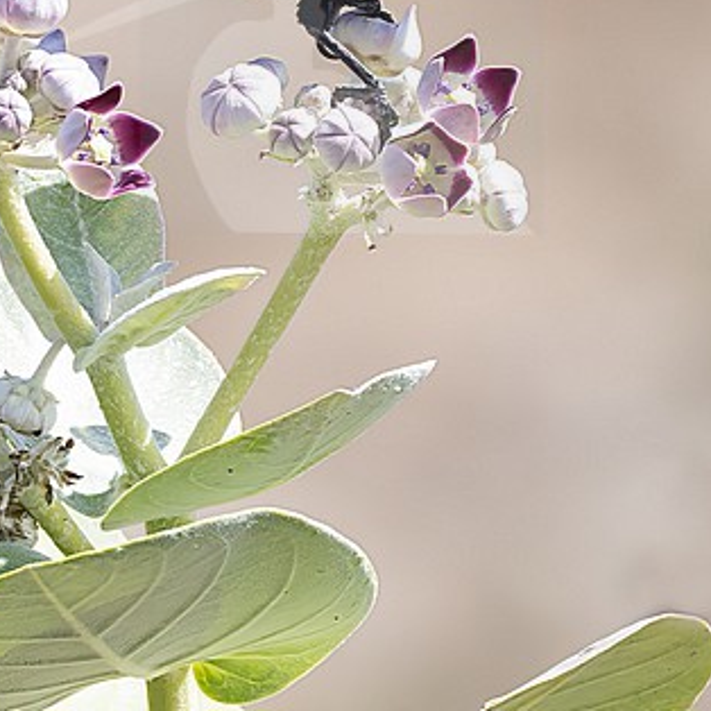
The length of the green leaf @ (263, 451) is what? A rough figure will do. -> Estimated 6cm.
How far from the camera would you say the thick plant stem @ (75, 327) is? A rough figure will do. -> 56cm, roughly.
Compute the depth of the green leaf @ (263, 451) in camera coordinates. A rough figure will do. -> The camera is 51cm from the green leaf @ (263, 451).
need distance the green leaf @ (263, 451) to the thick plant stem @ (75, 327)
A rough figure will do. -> Roughly 6cm in a straight line.
